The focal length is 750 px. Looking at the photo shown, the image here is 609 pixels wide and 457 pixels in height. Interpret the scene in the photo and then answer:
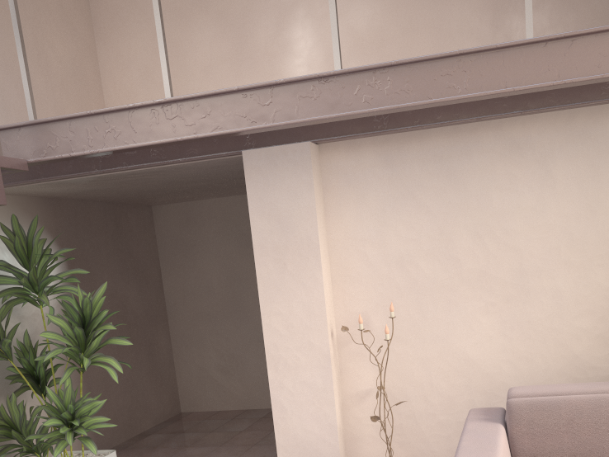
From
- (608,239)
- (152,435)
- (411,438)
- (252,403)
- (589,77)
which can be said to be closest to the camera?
(589,77)

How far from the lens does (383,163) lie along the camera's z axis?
14.6 ft

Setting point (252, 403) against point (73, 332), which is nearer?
point (73, 332)

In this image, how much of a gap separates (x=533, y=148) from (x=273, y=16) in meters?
3.00

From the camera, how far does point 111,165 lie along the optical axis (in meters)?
4.89

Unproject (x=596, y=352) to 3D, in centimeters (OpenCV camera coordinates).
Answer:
(162, 67, 408)

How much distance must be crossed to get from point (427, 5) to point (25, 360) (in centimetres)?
392

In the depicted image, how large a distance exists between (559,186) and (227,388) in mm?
4167

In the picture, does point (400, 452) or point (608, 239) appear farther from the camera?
point (400, 452)

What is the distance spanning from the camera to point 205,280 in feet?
24.1

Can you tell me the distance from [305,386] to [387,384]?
0.49 meters

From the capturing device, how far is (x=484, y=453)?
2786 mm

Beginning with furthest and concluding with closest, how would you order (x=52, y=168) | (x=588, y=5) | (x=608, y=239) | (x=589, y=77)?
(x=588, y=5) > (x=52, y=168) > (x=608, y=239) > (x=589, y=77)

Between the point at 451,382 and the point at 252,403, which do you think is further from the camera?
the point at 252,403

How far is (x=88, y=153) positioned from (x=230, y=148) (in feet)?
2.88

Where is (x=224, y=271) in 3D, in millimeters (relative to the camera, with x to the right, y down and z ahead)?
(-758, 415, 7289)

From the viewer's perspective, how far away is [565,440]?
10.1 ft

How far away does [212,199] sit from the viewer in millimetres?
7321

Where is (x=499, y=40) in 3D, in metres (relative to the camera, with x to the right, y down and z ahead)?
(1.46, -1.34, 6.05)

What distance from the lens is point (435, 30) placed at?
6.18 m

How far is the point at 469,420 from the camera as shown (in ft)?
11.0

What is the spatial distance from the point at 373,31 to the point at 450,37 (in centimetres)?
59

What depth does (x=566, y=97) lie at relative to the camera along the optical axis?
13.6ft
